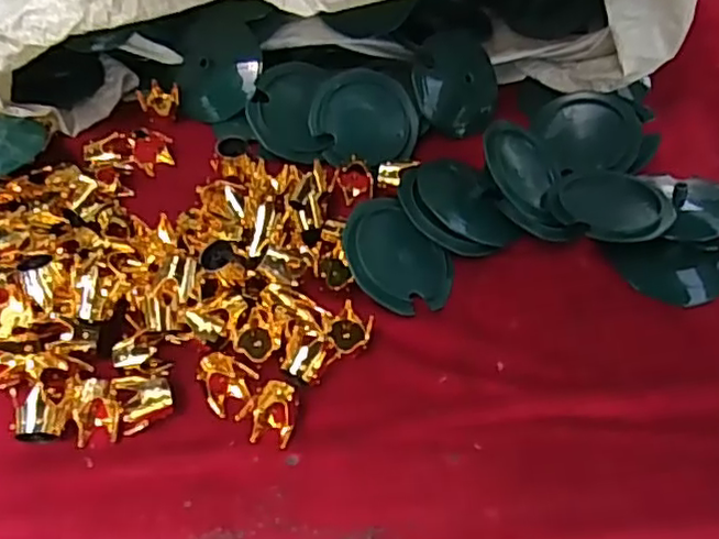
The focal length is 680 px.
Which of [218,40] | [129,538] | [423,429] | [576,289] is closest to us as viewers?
[129,538]

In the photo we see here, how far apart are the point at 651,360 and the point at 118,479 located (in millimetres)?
293

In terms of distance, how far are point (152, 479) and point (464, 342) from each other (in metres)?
0.18

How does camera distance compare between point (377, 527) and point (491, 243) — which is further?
point (491, 243)

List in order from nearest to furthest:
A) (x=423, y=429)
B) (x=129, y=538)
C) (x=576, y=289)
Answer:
(x=129, y=538) → (x=423, y=429) → (x=576, y=289)

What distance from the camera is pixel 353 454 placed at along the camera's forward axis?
1.127ft

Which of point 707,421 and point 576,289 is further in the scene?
point 576,289

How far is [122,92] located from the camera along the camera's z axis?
50.6 cm

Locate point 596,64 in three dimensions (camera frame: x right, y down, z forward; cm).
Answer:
(17.4, -15.1, 49.9)

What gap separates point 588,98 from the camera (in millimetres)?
473

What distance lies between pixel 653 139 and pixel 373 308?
0.24 meters

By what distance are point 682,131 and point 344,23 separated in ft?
0.89

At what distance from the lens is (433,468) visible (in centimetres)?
34.1

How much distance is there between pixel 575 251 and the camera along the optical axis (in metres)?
0.43

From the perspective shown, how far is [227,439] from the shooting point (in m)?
0.35

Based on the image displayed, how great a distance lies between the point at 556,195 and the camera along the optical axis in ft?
1.45

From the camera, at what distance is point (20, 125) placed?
0.45 meters

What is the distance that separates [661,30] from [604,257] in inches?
6.28

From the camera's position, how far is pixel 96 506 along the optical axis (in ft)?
1.07

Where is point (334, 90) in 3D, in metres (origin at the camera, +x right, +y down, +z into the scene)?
(-0.017, -0.125, 0.474)

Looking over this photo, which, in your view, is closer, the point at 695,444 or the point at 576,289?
the point at 695,444

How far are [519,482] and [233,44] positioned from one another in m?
0.38

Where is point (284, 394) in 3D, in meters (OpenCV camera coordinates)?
(-0.039, 0.064, 0.349)
